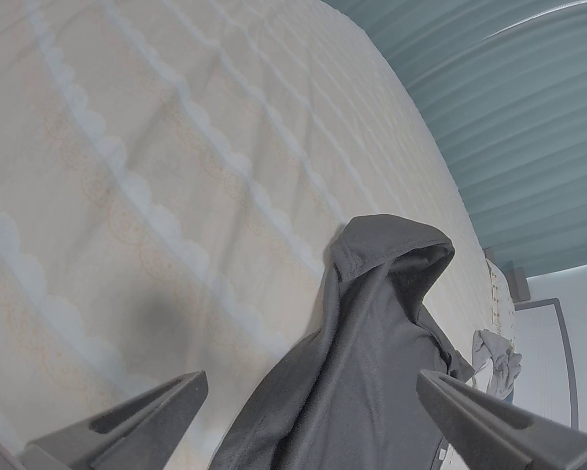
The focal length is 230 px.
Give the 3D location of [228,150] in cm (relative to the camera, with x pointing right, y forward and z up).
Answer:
(-5.2, 17.7, 6.7)

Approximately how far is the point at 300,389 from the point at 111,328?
0.125 meters

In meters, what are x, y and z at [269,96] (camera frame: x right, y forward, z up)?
(-0.027, 0.230, 0.149)

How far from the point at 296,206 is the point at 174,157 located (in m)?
0.107

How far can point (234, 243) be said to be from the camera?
157 mm

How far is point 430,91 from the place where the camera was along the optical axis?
3.693 feet

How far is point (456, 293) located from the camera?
482mm

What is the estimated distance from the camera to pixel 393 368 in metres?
0.221

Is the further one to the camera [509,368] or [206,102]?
[509,368]

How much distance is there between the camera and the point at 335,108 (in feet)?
1.070

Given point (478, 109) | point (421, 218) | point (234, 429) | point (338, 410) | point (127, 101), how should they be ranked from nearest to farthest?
point (234, 429), point (127, 101), point (338, 410), point (421, 218), point (478, 109)

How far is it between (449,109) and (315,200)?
4.817 ft

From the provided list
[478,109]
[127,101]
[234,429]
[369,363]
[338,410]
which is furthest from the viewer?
[478,109]

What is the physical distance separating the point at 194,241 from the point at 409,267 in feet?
0.686

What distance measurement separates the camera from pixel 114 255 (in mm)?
107

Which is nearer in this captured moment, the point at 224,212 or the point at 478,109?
the point at 224,212

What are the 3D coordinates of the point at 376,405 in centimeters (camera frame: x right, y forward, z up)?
(8.4, 18.6, -17.4)

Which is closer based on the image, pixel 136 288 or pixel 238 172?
pixel 136 288

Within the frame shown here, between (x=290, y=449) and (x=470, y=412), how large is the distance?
0.429 feet

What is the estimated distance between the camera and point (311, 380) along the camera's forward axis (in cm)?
14.4

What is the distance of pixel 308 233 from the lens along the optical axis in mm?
205

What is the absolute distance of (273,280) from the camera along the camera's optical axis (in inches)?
6.60
